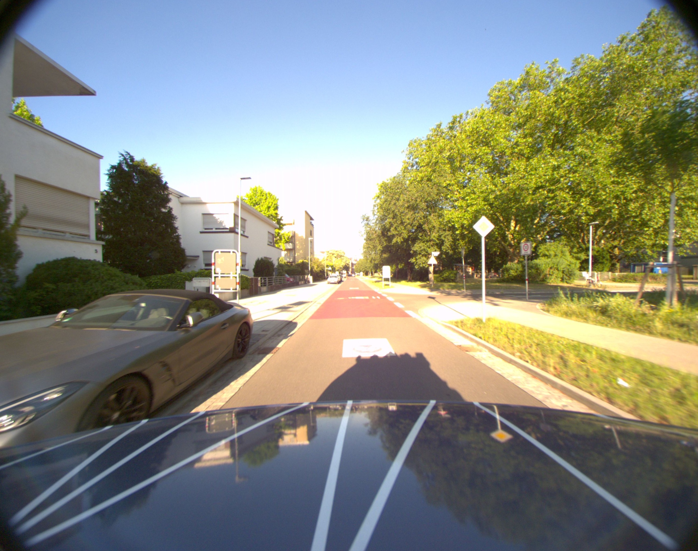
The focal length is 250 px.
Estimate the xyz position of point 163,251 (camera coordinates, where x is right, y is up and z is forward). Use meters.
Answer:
(-10.54, 1.52, 13.79)

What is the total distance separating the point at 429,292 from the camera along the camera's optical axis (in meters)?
18.5

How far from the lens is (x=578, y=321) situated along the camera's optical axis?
6909 mm

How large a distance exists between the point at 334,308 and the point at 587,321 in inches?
355

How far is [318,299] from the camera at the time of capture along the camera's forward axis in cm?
1636

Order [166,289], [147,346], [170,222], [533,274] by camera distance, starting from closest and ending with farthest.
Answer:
[147,346]
[166,289]
[170,222]
[533,274]

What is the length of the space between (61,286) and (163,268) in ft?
24.4

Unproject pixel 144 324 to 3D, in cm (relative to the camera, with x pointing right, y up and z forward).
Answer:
(-337, -75, 401)

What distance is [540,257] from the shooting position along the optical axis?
2509 centimetres

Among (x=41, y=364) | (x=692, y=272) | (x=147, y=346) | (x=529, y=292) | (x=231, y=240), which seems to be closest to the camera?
(x=41, y=364)

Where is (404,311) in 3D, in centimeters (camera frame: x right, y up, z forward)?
(215, -132, 976)

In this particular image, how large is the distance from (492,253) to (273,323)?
49.8 metres

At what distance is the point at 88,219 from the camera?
9.07 m

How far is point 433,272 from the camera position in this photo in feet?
102

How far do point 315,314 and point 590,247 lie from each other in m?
37.0

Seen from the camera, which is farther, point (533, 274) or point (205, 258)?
point (533, 274)

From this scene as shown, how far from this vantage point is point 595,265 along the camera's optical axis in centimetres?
2965

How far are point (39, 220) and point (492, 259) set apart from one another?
6163cm

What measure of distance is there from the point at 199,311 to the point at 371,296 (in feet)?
39.2

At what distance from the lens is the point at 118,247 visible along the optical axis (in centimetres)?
1261

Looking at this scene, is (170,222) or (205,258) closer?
(170,222)

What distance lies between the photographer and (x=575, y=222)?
1257 inches

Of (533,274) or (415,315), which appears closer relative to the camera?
(415,315)
